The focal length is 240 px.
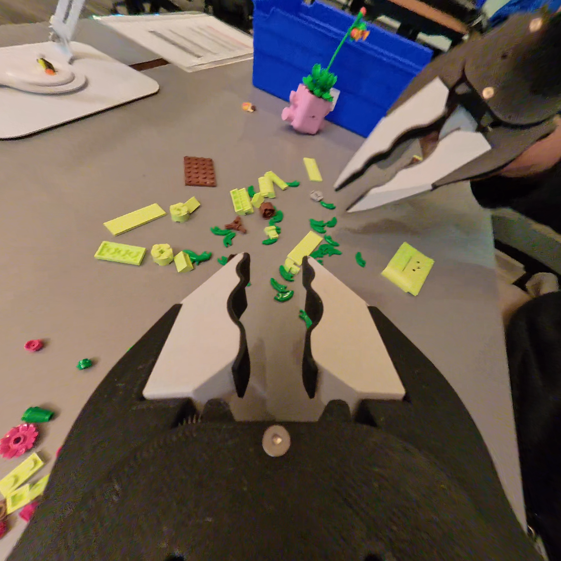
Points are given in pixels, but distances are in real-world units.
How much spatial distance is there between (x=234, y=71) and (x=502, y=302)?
0.58m

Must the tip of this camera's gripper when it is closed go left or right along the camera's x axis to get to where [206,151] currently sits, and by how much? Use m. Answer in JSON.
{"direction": "left", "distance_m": 0.092}

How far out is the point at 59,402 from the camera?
136 millimetres

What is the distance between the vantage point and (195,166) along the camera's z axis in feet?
0.87

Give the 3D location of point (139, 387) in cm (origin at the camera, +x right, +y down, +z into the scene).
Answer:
(-3.8, 2.9, 6.4)

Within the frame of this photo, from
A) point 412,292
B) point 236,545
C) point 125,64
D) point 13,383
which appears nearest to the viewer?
point 236,545

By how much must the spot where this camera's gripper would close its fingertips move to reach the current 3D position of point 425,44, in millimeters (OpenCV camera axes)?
(1441, -2321, 2180)

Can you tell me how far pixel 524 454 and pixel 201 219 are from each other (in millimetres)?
343

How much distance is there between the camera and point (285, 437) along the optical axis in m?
0.05

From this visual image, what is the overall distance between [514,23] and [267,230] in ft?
0.72

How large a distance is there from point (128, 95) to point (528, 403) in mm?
552

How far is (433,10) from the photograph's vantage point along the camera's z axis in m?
1.07

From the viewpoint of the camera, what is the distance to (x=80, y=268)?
17.9cm

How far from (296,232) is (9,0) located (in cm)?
330.6

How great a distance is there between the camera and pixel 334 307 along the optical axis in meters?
0.09

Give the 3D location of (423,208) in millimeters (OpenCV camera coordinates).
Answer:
(207, -103, 339)

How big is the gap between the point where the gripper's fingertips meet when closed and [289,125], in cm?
32.5

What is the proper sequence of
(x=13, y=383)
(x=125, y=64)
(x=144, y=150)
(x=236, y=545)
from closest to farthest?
(x=236, y=545) < (x=13, y=383) < (x=144, y=150) < (x=125, y=64)

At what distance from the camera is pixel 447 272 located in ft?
0.91

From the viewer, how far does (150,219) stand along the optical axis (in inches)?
8.50

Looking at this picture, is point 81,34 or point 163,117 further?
point 81,34

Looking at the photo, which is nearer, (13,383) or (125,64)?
(13,383)

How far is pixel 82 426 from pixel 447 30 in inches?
74.01

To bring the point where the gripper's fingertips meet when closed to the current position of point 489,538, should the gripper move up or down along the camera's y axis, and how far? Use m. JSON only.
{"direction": "down", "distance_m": 0.057}

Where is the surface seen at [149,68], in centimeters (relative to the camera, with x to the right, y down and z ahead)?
(-20.6, -33.4, 37.1)

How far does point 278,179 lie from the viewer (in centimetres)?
28.8

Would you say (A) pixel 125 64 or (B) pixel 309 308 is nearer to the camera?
(B) pixel 309 308
